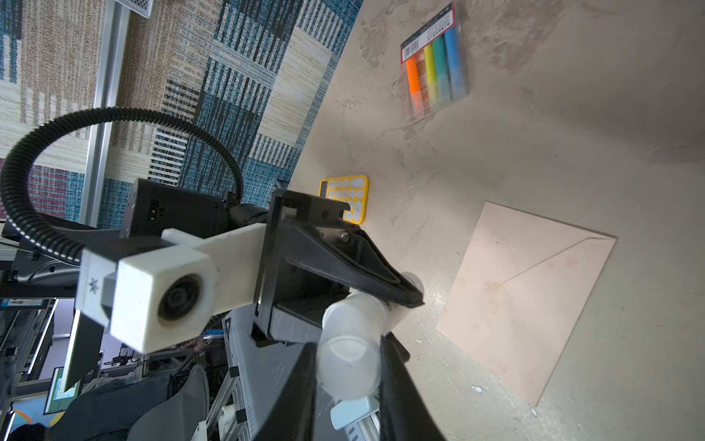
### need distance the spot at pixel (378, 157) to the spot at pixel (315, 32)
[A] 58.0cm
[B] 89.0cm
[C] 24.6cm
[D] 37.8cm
D

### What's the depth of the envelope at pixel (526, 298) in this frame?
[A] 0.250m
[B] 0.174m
A

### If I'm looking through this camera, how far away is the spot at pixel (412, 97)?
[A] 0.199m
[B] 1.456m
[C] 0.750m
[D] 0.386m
D

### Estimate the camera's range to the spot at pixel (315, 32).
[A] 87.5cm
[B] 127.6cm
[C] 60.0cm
C

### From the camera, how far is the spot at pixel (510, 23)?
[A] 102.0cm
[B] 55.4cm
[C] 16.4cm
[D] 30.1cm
D

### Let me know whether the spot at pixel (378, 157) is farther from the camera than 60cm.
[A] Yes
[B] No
B

